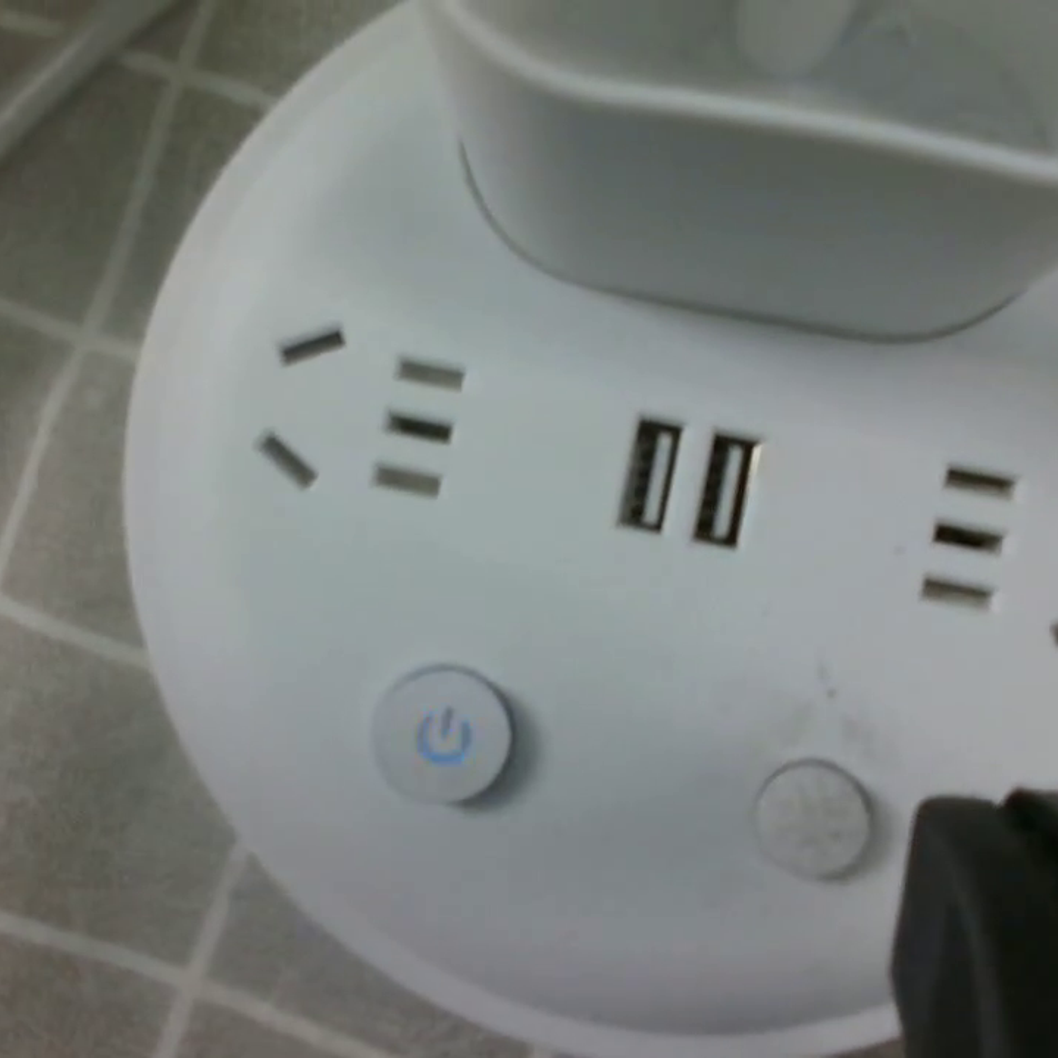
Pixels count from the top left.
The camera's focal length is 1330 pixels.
Give your best guess for how wide the power button at x=443, y=735 is. Measure in centimeters. Just the number.
=> 1.6
Would you mind estimating how wide the plain grey button at x=811, y=819 is? Measure in centimeters. Just the number.
=> 1.3
